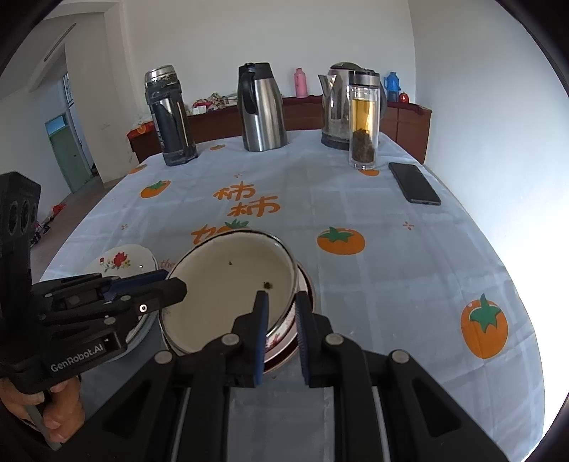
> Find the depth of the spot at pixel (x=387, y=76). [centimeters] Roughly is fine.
170 centimetres
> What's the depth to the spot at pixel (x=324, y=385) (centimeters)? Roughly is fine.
7 centimetres
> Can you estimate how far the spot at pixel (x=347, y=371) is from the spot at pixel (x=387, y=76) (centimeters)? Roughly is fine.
283 centimetres
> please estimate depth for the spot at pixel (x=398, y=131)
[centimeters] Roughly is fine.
181 centimetres
